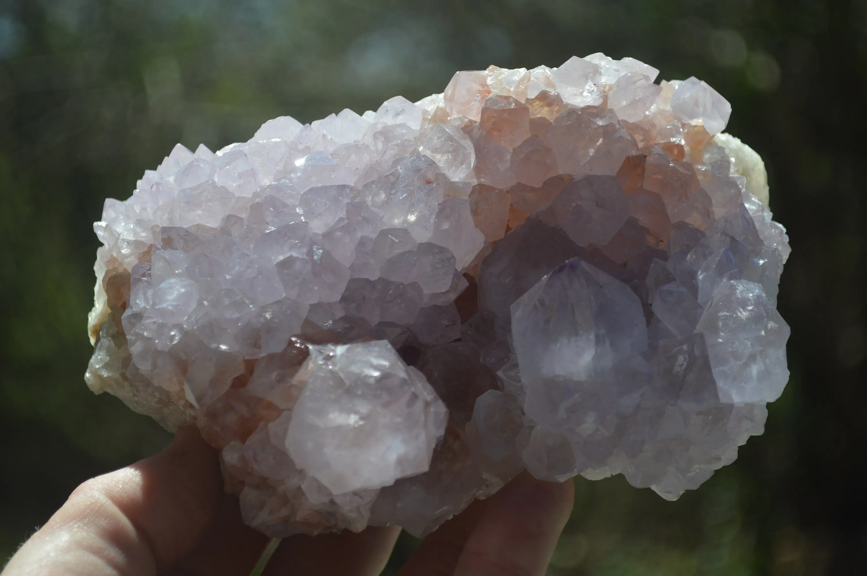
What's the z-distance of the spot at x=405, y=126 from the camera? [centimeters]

Roughly 21.9 centimetres

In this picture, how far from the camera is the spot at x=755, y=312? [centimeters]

Roughly 19.4 centimetres

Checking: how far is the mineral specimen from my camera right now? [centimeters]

Roughly 20.1 centimetres

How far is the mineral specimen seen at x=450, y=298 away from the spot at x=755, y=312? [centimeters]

Roughly 5.6 centimetres

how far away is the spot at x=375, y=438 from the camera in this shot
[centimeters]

Roughly 17.8 centimetres

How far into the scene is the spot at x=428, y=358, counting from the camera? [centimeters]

Roughly 20.1 centimetres

